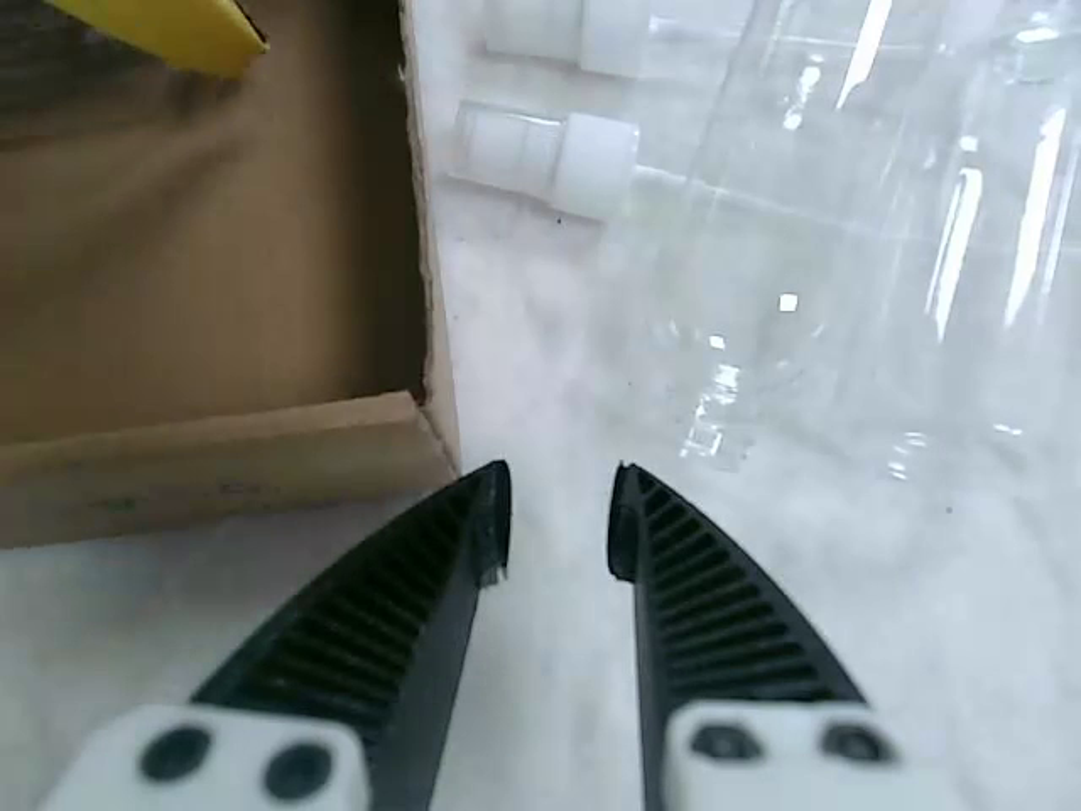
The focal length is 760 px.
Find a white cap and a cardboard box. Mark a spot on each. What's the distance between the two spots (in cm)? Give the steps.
White cap: at (598, 156), depth ≈ 17.4 cm
Cardboard box: at (223, 330), depth ≈ 17.8 cm
Offset across the image ≈ 9.6 cm
Depth offset = 17.8 − 17.4 = 0.4 cm
Distance = √(offset across the image² + depth offset²) = √(9.6² + 0.4²) = 9.6 cm
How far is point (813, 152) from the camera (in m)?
0.196
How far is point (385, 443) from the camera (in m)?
0.120
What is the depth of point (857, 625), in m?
0.159
